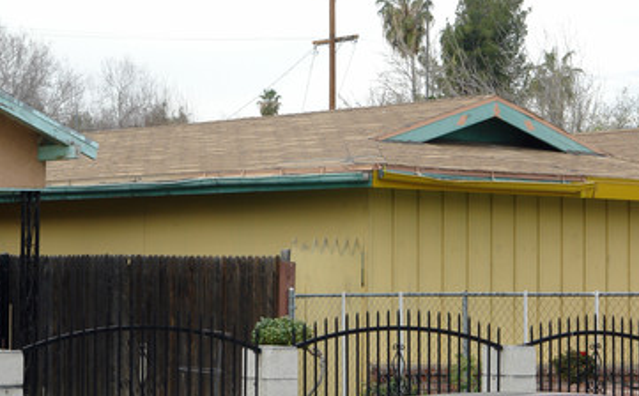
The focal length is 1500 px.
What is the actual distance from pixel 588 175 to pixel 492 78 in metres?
35.0

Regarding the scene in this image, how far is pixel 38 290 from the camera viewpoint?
52.7ft

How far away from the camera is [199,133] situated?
22.8 metres

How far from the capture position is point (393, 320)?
1663 cm

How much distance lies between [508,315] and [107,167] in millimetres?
5947

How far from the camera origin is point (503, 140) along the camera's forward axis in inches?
790

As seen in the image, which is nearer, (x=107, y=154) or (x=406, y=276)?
(x=406, y=276)

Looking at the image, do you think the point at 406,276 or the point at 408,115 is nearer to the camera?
the point at 406,276

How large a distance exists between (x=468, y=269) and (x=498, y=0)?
120 feet

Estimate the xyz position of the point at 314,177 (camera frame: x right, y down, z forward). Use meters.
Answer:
(-0.06, -0.22, 16.24)

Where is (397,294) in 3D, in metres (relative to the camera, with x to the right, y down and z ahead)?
(0.82, 1.02, 15.81)

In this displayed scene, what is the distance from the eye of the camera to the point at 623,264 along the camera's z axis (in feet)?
62.6

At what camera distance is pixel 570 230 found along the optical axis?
60.8 feet

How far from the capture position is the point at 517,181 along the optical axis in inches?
669

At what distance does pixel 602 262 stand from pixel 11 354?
966cm

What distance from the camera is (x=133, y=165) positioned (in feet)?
65.5

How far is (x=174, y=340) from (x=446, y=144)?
15.0ft

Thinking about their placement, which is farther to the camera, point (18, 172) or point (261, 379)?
point (18, 172)

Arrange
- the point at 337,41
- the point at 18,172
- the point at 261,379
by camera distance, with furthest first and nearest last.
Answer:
the point at 337,41, the point at 18,172, the point at 261,379

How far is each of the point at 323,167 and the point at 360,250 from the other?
1036mm

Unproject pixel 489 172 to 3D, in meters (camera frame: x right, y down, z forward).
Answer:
(1.92, -0.29, 16.88)

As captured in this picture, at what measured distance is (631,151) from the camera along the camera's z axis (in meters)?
33.2

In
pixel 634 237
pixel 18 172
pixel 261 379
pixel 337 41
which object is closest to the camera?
pixel 261 379
